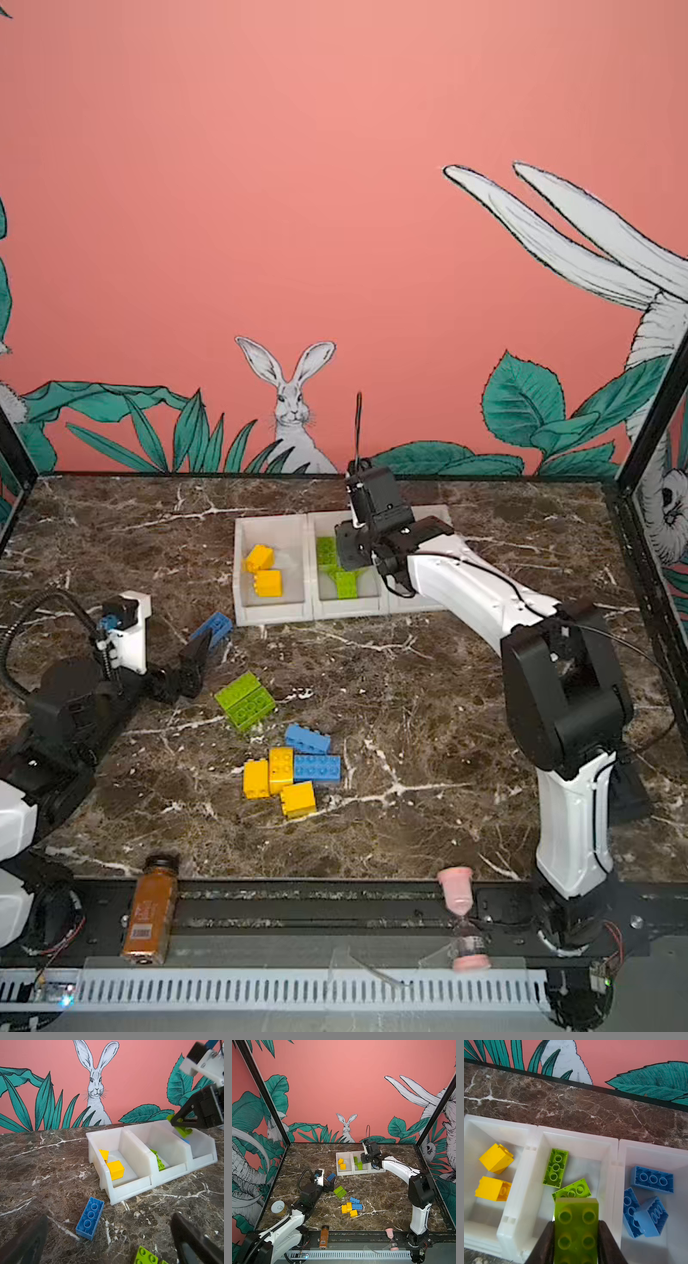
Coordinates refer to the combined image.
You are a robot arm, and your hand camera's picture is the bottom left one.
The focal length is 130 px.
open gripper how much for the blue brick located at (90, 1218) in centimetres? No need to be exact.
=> 3 centimeters
